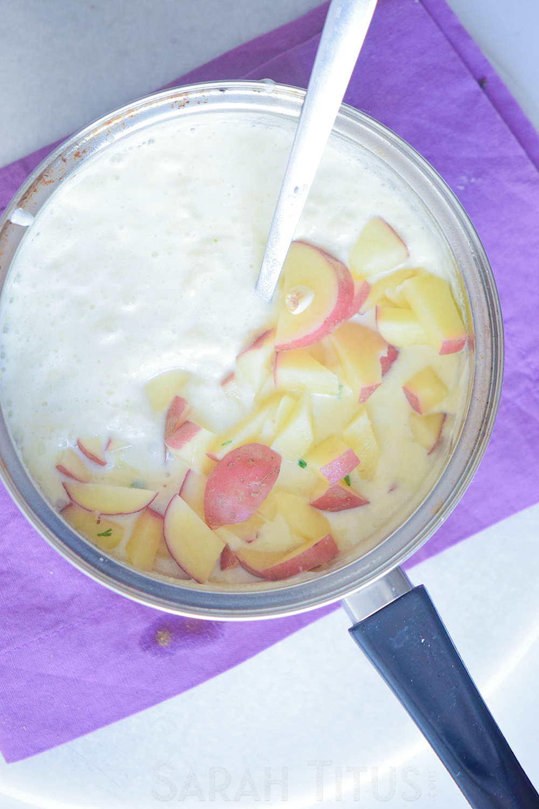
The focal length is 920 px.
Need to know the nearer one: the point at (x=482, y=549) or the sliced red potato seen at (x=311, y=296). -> The sliced red potato seen at (x=311, y=296)
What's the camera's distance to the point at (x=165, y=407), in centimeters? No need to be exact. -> About 38 cm
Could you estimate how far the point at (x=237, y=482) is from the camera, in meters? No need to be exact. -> About 0.37 m
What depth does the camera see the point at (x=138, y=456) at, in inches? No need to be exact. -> About 15 in
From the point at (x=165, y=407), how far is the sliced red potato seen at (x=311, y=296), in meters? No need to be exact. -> About 0.08 m
